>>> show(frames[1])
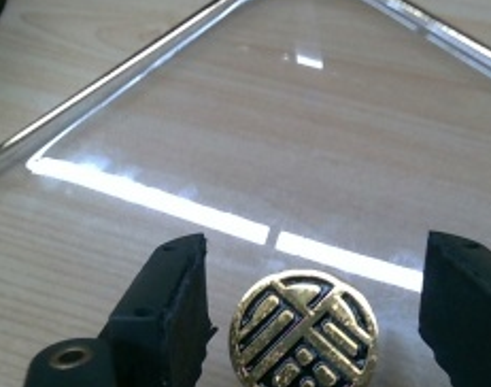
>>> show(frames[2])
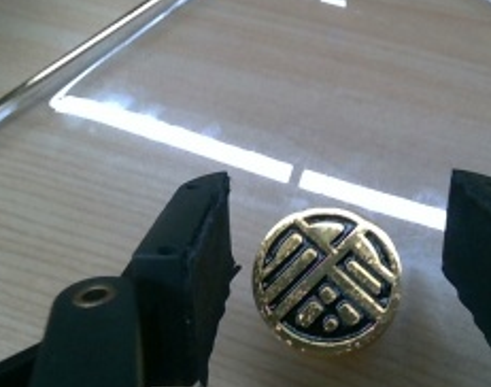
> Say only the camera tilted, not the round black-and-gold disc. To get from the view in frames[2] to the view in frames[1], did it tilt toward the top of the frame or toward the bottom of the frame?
toward the top of the frame
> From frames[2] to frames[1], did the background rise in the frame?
no
